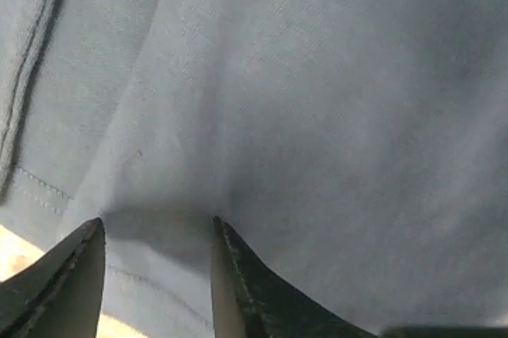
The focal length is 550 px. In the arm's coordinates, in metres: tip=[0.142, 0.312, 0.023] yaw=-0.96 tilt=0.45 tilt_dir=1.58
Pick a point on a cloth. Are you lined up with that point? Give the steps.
Cloth: pixel (330, 41)
Where the gripper would land: (162, 223)
Error right in the image ≈ 0.036 m
Error up in the image ≈ 0.058 m
Image right, in the arm's axes = (cos(yaw), sin(yaw)) = (cos(-0.96), sin(-0.96)) = (0.574, -0.819)
Image up, in the arm's axes = (-sin(yaw), cos(yaw)) = (0.819, 0.574)
Move = error right × image right + error up × image up = 0.036 × (0.574, -0.819) + 0.058 × (0.819, 0.574) = (0.068, 0.004) m
New position = tip + move = (0.142, 0.312) + (0.068, 0.004) = (0.210, 0.316) m
Distance to move = √(0.068² + 0.004²) = 0.068 m
Lined up (within 0.02 m)? 0.068 ≥ 0.02, so no
